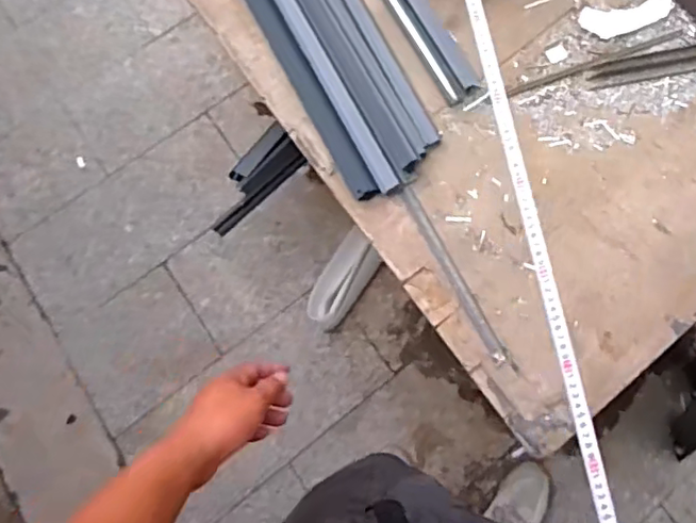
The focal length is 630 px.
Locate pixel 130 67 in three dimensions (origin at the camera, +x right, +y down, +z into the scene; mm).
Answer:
(-582, -551, 1871)

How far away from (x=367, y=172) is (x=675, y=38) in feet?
1.719

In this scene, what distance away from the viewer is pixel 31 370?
1.714 m

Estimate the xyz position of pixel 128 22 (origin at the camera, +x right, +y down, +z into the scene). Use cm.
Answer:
(-60.0, -68.6, 188.8)

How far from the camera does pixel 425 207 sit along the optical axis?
0.874 metres

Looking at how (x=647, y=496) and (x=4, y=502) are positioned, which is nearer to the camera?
(x=647, y=496)

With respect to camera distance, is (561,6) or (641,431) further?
(641,431)

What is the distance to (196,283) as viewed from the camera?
1.700 metres

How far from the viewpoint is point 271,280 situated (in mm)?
1621

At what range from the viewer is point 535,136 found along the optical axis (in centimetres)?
87.1

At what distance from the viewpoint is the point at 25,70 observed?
75.47 inches

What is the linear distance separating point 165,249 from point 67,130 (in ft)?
1.472

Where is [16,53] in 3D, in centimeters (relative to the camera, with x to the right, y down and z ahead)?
(-88.1, -58.9, 192.0)

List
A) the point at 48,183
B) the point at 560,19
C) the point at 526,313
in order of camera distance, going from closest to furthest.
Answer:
the point at 526,313 < the point at 560,19 < the point at 48,183

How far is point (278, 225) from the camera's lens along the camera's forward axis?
5.465 feet

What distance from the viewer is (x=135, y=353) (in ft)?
5.599

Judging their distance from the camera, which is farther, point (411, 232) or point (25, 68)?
point (25, 68)

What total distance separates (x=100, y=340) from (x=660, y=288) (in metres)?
1.358

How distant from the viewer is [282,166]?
56.40 inches

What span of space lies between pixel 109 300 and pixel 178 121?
0.481 m

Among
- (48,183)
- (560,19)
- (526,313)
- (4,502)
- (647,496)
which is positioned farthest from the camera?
(48,183)

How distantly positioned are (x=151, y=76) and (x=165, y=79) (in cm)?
4.4

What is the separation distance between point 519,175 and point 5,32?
176.8 cm
